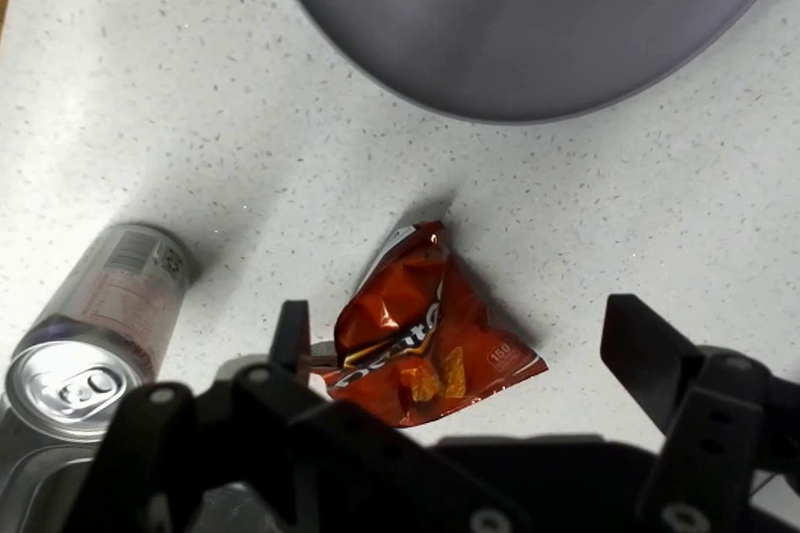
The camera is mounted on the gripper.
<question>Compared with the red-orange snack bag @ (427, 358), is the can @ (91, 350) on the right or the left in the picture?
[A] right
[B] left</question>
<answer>B</answer>
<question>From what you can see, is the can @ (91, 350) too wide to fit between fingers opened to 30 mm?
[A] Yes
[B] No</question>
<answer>A</answer>
